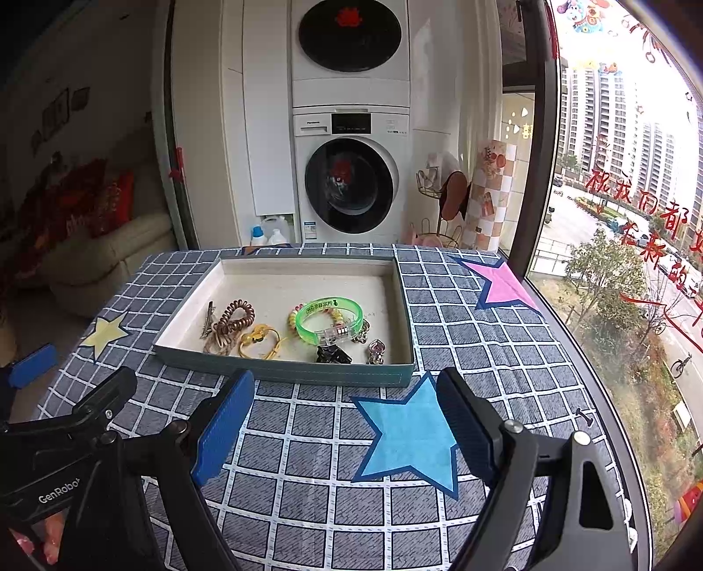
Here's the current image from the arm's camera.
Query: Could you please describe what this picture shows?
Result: A robotic gripper faces a table with a checked cloth, where a shallow tray holds bracelets and small trinkets, with stacked white laundry machines behind and a large window to the right.
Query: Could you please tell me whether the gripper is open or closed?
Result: The gripper is open.
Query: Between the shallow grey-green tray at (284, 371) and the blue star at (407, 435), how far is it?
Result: 5.1 in
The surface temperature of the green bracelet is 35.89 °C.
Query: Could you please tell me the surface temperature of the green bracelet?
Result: 35.89 °C
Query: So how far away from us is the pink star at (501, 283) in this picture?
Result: 15.8 in
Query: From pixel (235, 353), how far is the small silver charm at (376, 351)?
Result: 6.3 in
